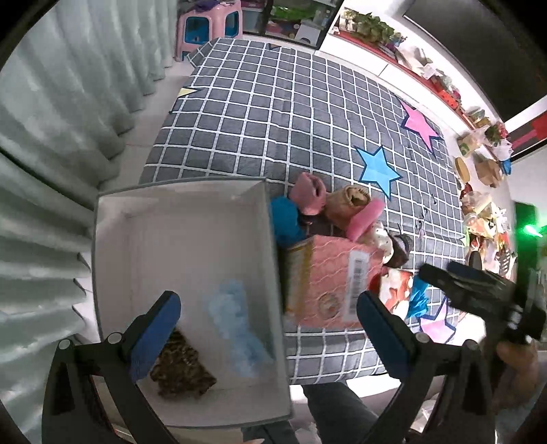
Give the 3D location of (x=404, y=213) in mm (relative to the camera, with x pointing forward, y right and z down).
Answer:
(380, 291, -40)

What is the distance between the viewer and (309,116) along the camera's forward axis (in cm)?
37.1

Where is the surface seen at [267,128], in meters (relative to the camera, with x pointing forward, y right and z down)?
(0.347, -0.003, -0.188)

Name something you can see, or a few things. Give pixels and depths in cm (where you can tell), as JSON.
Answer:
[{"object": "pink stool", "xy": [205, 27]}, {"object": "white storage box", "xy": [177, 238], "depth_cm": 27.9}]

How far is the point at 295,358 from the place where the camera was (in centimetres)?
27.7

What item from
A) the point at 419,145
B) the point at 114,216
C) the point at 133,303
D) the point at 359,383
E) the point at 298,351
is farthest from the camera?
the point at 359,383

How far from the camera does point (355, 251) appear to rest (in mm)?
173

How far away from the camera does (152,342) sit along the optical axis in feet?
0.246

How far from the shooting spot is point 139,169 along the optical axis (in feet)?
2.649

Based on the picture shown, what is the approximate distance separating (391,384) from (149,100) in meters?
2.221

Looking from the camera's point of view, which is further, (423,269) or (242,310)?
(242,310)

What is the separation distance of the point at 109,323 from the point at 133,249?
121 mm

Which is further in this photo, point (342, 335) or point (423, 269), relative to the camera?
point (342, 335)

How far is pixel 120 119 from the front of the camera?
0.711m

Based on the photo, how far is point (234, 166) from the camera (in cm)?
32.3

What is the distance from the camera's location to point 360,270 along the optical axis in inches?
6.70

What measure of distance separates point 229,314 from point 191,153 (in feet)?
0.829

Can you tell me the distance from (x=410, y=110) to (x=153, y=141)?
1.082 meters
